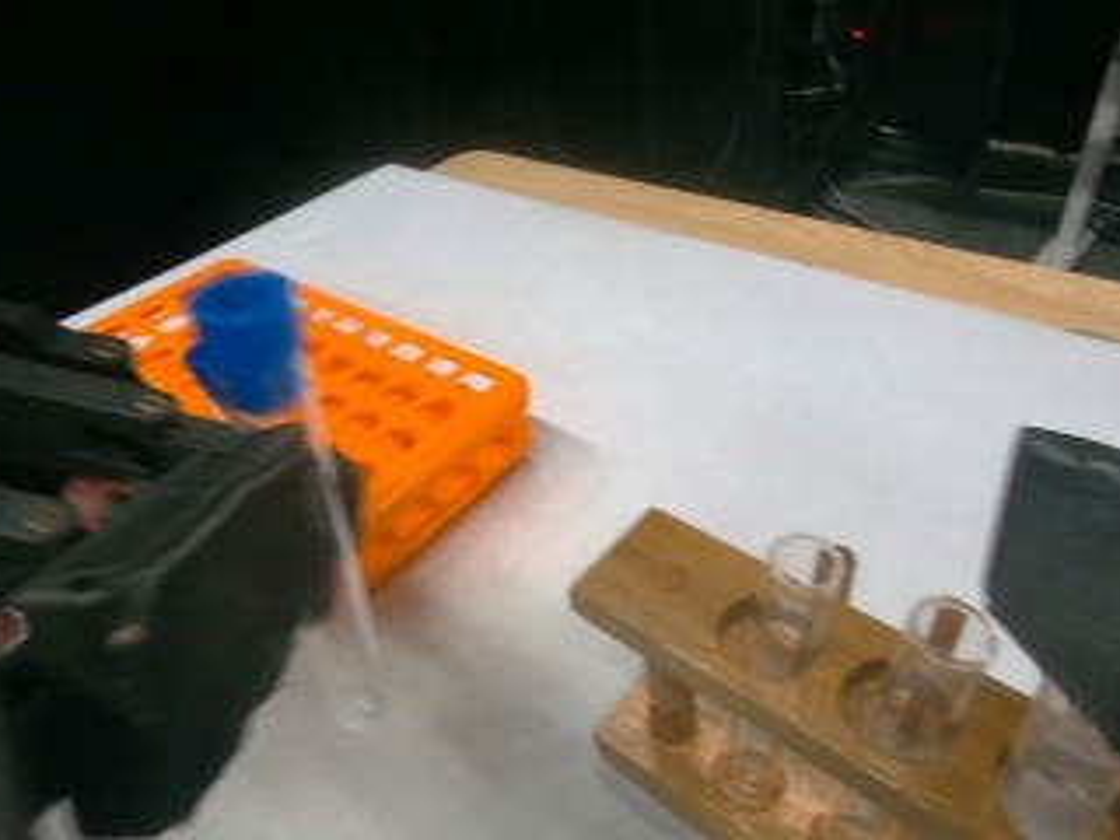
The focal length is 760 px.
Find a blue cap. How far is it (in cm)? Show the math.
Pixel: (243, 358)
Edges: (241, 274), (241, 407)
Size in the image = 407 - 274 = 133 px
Physical size ≈ 2.1 cm
Depth = focal length · physical size / size in the image = 760 · 2.1 / 133 = 12.0 cm
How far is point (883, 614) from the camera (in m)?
0.268
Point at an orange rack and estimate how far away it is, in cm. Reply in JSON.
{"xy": [421, 400], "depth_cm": 31.7}
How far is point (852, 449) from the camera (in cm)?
33.2
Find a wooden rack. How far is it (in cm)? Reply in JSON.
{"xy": [663, 593], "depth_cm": 18.2}
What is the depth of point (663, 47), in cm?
147.9
